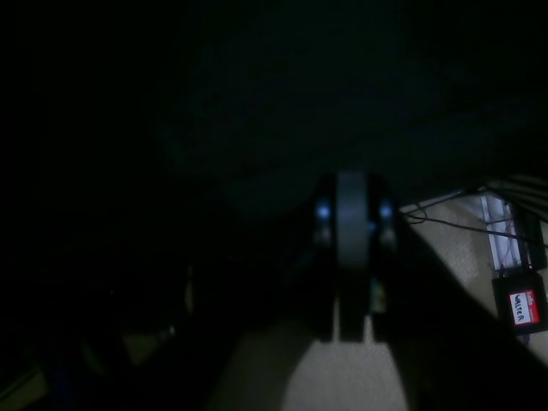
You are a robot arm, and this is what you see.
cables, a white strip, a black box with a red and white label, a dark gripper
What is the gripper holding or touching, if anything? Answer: Too dark to tell
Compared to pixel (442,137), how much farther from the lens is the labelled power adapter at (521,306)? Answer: 632 millimeters
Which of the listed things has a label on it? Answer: box
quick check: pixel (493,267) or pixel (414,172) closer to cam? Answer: pixel (414,172)
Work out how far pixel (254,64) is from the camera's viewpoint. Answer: 173 millimeters
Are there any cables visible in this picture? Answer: Yes, thin dark cables
